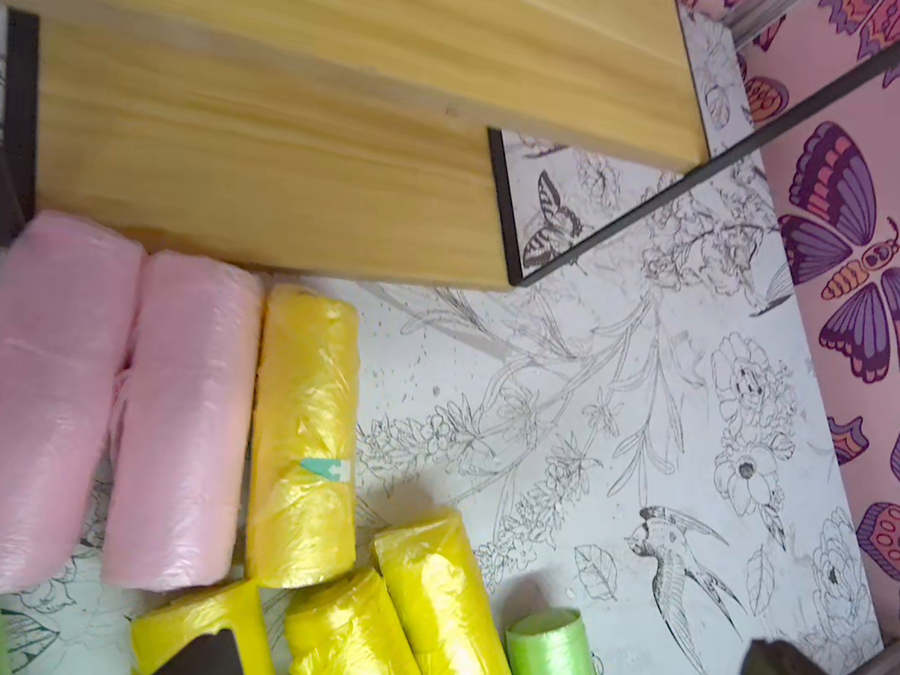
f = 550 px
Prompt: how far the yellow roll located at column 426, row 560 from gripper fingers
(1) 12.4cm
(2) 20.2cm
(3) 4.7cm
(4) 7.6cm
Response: 2

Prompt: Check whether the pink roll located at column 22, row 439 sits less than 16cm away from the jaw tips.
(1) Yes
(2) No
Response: 2

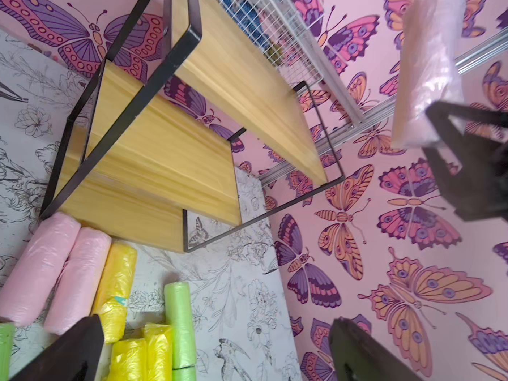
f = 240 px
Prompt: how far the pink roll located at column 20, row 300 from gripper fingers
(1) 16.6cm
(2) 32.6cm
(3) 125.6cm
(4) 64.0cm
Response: 2

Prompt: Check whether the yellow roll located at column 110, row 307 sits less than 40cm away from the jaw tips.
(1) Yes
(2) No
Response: 1

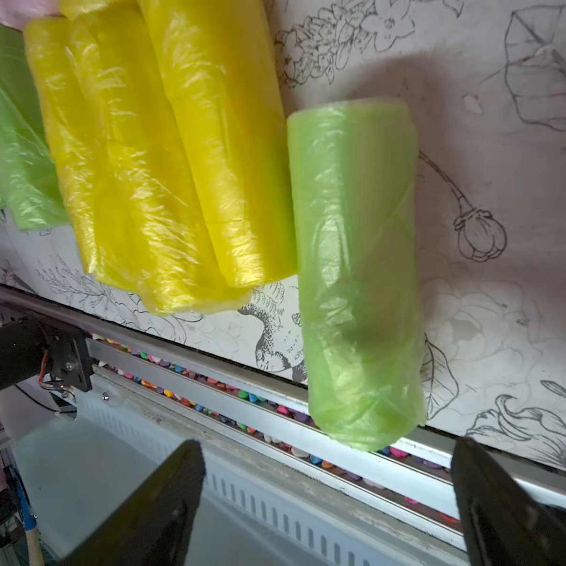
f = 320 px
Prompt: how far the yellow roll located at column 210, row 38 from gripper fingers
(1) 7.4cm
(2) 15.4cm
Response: 2

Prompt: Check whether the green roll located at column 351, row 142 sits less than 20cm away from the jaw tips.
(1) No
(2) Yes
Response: 2

